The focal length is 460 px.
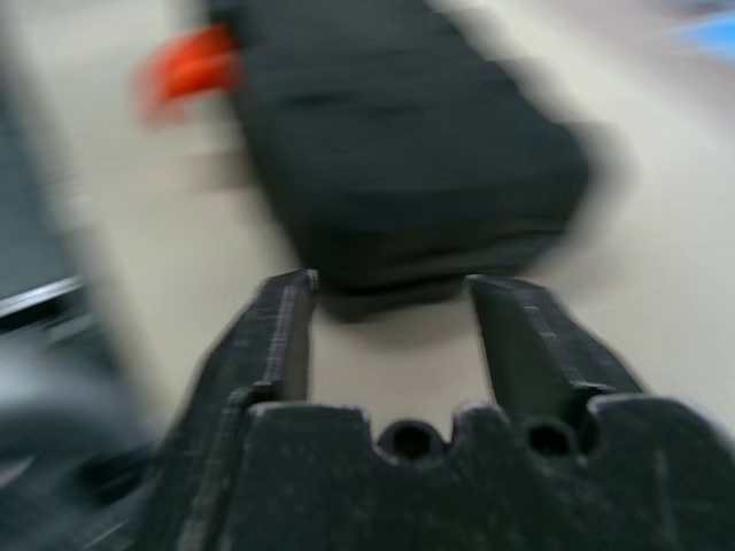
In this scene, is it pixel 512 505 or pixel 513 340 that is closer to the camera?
pixel 512 505

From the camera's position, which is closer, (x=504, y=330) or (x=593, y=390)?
(x=593, y=390)

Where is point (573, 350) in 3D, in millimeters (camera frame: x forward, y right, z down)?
(70, 32, 12)

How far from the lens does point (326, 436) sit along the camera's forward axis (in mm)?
60

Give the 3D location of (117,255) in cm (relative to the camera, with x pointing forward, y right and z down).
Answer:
(19.4, -10.5, -0.7)

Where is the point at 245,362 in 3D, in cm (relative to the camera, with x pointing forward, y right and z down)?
(6.8, -1.8, 1.3)

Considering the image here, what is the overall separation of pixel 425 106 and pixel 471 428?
0.501 feet

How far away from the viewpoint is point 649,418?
0.061m

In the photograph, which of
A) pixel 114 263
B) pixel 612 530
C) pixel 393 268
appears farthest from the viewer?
pixel 114 263

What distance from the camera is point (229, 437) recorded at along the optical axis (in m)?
0.066

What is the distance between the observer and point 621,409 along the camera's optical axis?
6.2 cm

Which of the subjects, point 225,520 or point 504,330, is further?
point 504,330

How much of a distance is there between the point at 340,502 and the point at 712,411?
0.593 feet

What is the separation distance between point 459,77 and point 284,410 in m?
0.183

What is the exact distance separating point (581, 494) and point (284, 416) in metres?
0.038

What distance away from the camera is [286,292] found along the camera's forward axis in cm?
8.6

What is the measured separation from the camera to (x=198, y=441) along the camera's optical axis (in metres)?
0.066

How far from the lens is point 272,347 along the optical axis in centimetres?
7.0

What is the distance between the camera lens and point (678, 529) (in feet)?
0.160

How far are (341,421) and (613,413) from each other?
0.037 m

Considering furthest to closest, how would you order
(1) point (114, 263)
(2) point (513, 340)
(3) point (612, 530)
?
1. (1) point (114, 263)
2. (2) point (513, 340)
3. (3) point (612, 530)

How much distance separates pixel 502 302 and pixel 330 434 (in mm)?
47

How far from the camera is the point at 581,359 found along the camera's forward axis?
0.069m
